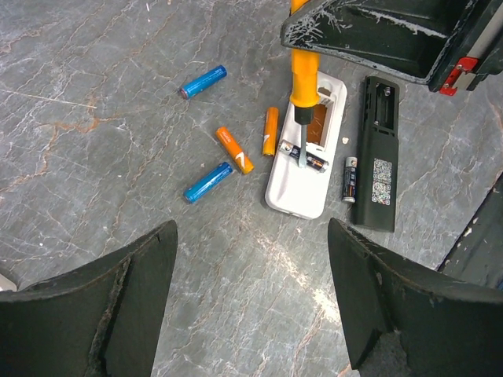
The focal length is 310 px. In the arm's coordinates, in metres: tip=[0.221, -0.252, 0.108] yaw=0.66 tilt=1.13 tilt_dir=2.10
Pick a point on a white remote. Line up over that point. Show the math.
White remote: at (294, 189)
Where the gripper would land: (222, 243)
Offset right in the picture ~ 0.055 m
Offset up in the picture ~ 0.042 m
Picture right, in the arm's axes = (cos(yaw), sin(yaw)) = (cos(0.66), sin(0.66)) = (0.790, 0.613)
Picture up, in the arm's axes = (-sin(yaw), cos(yaw)) = (-0.613, 0.790)
Move = offset right * picture right + offset up * picture up = 0.055 * (0.790, 0.613) + 0.042 * (-0.613, 0.790) = (0.018, 0.067) m
Target = tip + move = (0.221, -0.252) + (0.018, 0.067) = (0.239, -0.185) m
Distance to move = sqrt(0.018**2 + 0.067**2) = 0.069 m
Already lined up (within 0.02 m)? 0.069 >= 0.02, so no
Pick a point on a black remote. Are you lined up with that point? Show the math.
Black remote: at (376, 156)
Where the gripper would land: (222, 243)
Offset right in the picture ~ 0.137 m
Offset up in the picture ~ 0.077 m
Picture right, in the arm's axes = (cos(yaw), sin(yaw)) = (cos(0.66), sin(0.66)) = (0.790, 0.613)
Picture up, in the arm's axes = (-sin(yaw), cos(yaw)) = (-0.613, 0.790)
Move = offset right * picture right + offset up * picture up = 0.137 * (0.790, 0.613) + 0.077 * (-0.613, 0.790) = (0.061, 0.145) m
Target = tip + move = (0.221, -0.252) + (0.061, 0.145) = (0.282, -0.107) m
Distance to move = sqrt(0.061**2 + 0.145**2) = 0.157 m
Lined up (within 0.02 m)? 0.157 >= 0.02, so no
